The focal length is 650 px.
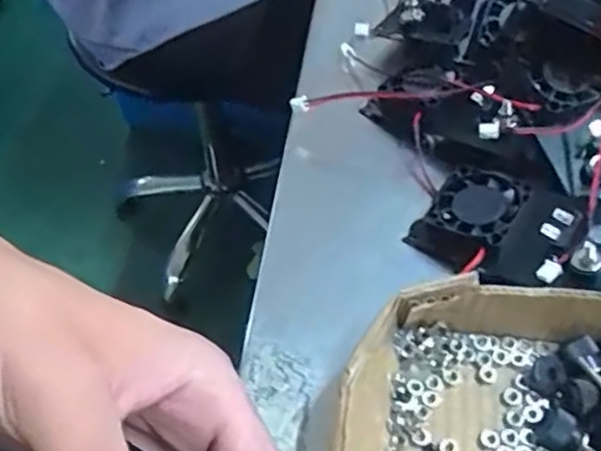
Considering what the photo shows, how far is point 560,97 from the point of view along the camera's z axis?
1.030ft

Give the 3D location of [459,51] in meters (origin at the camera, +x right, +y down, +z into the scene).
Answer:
(0.088, -0.095, 0.359)

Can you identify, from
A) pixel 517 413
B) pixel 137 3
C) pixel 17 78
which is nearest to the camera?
pixel 517 413

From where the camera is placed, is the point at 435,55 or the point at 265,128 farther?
the point at 265,128

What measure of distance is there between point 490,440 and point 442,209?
109 mm

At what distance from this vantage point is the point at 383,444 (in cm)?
24.7

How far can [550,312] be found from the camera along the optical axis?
25.9 cm

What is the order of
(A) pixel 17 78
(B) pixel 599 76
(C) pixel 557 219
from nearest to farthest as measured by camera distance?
1. (C) pixel 557 219
2. (B) pixel 599 76
3. (A) pixel 17 78

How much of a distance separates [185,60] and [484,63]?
49.0 centimetres

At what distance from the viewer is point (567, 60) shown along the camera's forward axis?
1.037 feet

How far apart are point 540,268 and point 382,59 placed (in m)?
0.169

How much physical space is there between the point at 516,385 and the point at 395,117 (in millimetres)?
163

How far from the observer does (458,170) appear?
321 mm

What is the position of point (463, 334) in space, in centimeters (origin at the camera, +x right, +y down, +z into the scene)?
(7.0, 4.7, 27.4)

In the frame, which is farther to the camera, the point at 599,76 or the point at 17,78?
the point at 17,78

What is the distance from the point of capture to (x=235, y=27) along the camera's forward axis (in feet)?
2.347

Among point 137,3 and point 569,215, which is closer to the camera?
point 569,215

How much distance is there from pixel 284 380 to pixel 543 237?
129 mm

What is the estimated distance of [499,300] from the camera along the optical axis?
0.259 m

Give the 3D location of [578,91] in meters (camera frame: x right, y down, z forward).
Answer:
(0.135, -0.064, 0.313)

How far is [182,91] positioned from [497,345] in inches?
24.50

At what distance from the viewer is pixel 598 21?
0.985ft

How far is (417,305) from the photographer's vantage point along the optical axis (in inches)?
9.97
